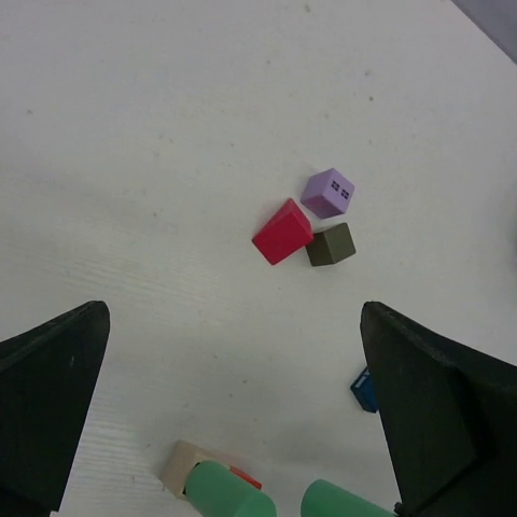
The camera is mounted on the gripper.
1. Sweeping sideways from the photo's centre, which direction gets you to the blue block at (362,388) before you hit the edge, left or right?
right
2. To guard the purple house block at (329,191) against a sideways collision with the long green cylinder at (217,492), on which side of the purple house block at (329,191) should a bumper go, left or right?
left
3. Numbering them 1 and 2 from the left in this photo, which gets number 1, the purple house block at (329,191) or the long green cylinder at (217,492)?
the long green cylinder
